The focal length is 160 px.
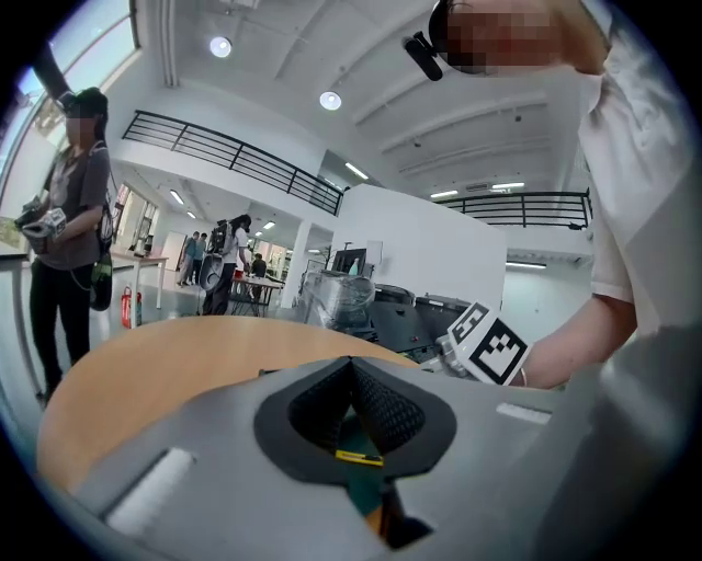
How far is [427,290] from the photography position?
2.240 m

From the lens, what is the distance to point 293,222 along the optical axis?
14.752ft

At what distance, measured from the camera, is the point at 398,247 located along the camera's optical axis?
2.766 metres

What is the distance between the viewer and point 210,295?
178.5 cm

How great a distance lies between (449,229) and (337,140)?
4572mm

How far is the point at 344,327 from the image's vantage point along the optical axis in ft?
4.285

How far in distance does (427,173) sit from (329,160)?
387.9 centimetres

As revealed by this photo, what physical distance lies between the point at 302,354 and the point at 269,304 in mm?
4020

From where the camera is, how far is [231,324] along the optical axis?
21.63 inches

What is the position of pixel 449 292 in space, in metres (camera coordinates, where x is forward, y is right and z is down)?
(2.007, 1.297, 0.183)

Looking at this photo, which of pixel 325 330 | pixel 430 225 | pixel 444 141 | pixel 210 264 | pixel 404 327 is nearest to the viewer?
pixel 325 330

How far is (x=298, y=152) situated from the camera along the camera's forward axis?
3.690m

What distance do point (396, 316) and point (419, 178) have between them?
285.71 inches

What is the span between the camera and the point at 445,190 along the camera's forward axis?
5.957m

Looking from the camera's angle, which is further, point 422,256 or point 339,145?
point 339,145

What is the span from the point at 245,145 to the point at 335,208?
2.859 metres

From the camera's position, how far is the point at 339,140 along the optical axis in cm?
432.8

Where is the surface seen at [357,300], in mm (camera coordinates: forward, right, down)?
(1376, 48, 189)

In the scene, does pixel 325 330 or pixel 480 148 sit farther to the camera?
pixel 480 148

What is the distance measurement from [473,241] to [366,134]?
17.934 feet

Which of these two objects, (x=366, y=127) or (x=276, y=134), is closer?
(x=276, y=134)

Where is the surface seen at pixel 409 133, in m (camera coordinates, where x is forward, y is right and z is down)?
(4.117, 1.862, -4.652)

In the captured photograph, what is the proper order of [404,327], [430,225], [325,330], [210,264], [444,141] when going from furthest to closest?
[444,141], [430,225], [210,264], [404,327], [325,330]
